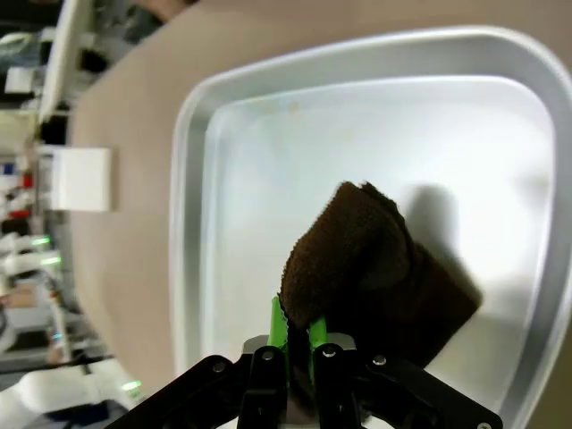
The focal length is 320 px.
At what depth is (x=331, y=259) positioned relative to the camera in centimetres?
12.3

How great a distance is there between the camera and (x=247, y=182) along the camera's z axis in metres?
0.264

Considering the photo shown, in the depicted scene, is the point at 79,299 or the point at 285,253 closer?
the point at 285,253

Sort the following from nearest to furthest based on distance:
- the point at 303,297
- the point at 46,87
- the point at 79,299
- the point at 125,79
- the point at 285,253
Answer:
the point at 303,297 < the point at 285,253 < the point at 125,79 < the point at 79,299 < the point at 46,87

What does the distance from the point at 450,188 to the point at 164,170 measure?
1.039ft

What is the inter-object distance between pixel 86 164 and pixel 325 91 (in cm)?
46.6

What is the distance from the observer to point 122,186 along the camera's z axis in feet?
1.543

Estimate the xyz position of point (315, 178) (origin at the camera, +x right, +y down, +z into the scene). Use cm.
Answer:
(1.9, -2.9, 21.9)

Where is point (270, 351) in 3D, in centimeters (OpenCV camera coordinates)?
(-0.5, 4.3, 10.2)

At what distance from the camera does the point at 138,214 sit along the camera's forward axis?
434 mm

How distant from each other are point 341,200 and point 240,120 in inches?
6.55

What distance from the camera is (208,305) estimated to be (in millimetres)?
310

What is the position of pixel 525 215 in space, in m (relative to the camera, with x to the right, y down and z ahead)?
(0.118, -0.003, 0.132)

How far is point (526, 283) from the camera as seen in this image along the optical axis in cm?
13.1

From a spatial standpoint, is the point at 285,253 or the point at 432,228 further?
the point at 285,253

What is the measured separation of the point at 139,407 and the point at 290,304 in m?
0.066

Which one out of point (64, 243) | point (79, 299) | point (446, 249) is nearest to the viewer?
point (446, 249)

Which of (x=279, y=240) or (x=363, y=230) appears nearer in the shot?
(x=363, y=230)

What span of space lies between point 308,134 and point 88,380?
86.4cm

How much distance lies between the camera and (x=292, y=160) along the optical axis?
23.1 cm

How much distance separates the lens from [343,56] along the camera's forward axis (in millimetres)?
170

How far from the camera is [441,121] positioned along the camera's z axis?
0.517 feet

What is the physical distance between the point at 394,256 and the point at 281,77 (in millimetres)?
149
